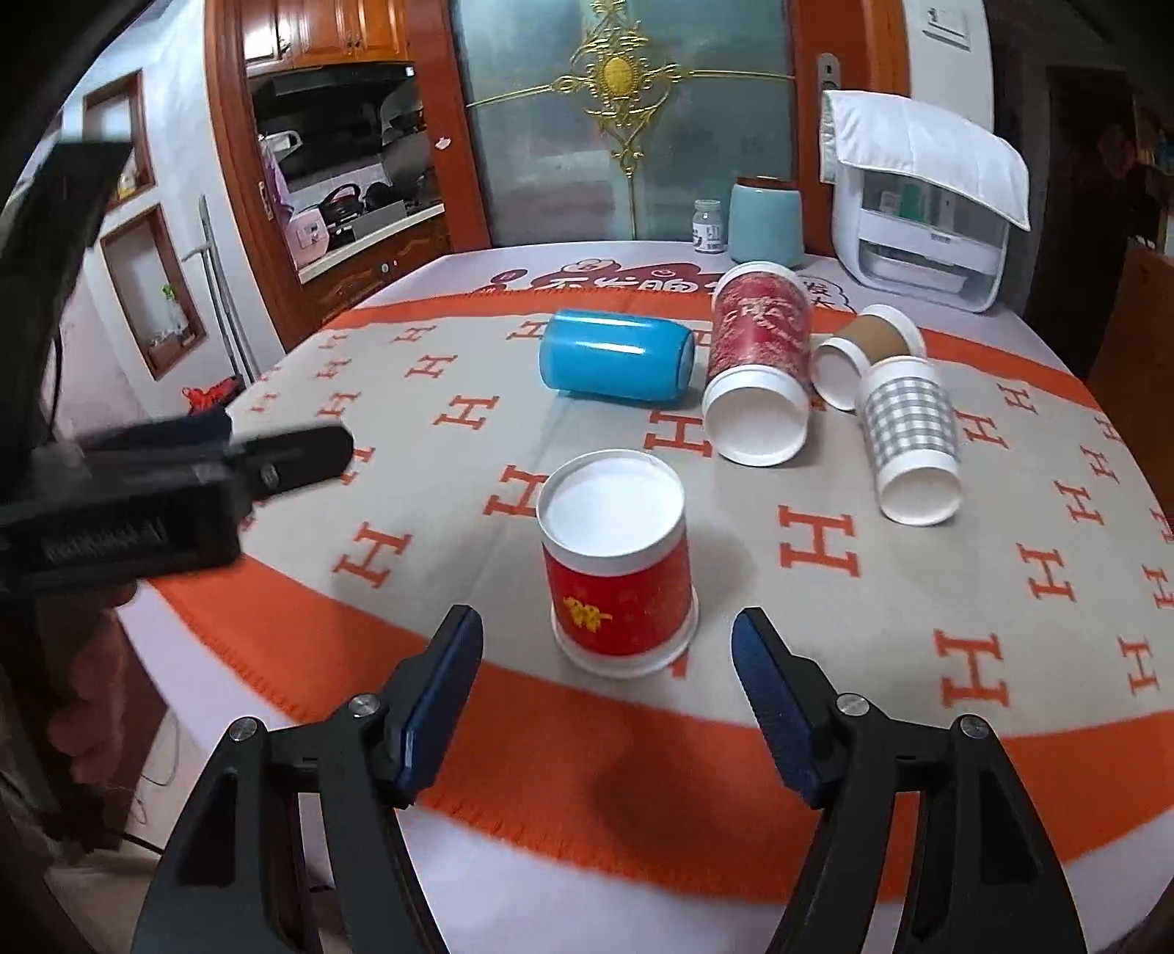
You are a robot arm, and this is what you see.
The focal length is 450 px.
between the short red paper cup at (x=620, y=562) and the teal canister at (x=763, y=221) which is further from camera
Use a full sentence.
Between the short red paper cup at (x=620, y=562) and the teal canister at (x=763, y=221), the more distant from the lens is the teal canister.
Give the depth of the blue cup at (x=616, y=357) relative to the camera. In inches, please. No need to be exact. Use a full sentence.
The distance between the lens and the blue cup at (x=616, y=357) is 12in.
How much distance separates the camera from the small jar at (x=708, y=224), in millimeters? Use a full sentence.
The small jar at (x=708, y=224) appears at a camera distance of 595mm.
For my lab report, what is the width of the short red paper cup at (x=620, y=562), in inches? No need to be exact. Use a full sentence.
The true width of the short red paper cup at (x=620, y=562) is 2in.
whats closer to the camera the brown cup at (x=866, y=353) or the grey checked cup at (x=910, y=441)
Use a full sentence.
Depth-wise, of the brown cup at (x=866, y=353) and the grey checked cup at (x=910, y=441), the nearer is the grey checked cup.
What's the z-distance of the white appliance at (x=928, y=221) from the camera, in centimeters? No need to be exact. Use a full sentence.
The estimated depth of the white appliance at (x=928, y=221) from the camera is 41cm.
